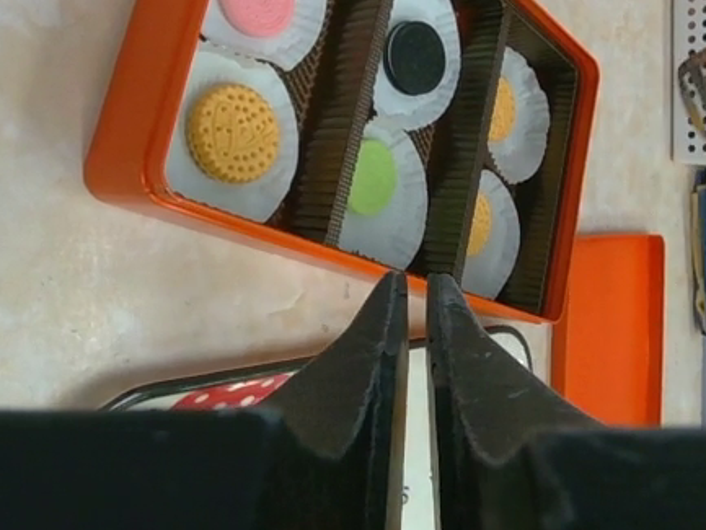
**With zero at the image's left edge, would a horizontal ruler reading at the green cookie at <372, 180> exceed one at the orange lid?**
No.

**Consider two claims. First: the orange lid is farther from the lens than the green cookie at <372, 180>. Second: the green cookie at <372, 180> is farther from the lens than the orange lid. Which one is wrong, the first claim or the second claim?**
The second claim.

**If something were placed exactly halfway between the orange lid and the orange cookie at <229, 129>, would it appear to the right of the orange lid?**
No.

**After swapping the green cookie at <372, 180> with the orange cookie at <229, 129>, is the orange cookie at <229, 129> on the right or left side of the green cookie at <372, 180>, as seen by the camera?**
Right.

